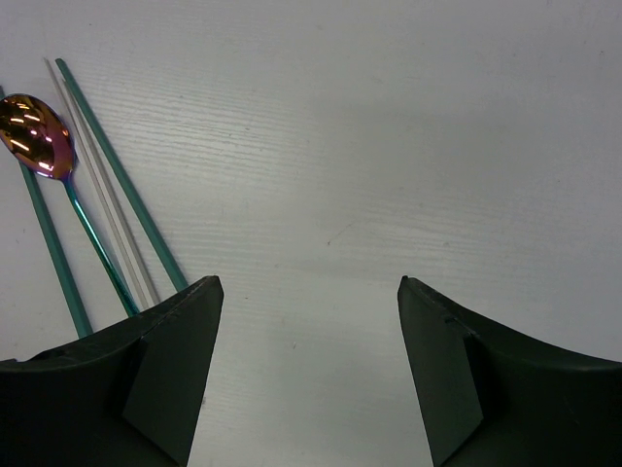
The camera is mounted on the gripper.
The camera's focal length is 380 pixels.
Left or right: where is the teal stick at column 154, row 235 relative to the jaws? Should be left.
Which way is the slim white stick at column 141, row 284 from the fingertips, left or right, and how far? Close to 10.8 cm left.
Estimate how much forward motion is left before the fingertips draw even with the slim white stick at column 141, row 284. 5.3 cm from the fingertips.
